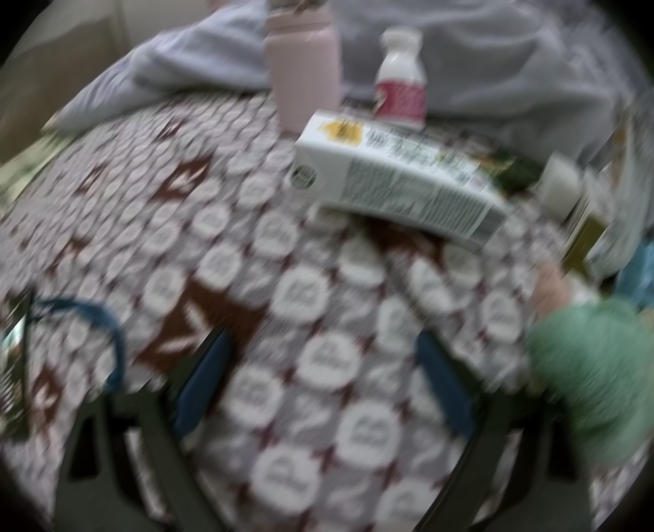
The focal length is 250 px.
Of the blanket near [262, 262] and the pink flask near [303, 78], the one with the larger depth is the pink flask.
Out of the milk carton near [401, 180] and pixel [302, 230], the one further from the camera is pixel [302, 230].
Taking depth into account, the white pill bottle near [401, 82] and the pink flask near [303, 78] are 3.5 in apart.
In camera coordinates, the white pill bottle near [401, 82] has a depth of 6.9 in.
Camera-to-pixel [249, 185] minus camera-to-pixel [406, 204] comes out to 1.8 in.
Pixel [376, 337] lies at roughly 4.1 in from the camera.
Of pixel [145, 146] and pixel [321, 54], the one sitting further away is pixel [145, 146].
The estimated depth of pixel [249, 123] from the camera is 9.5 in.
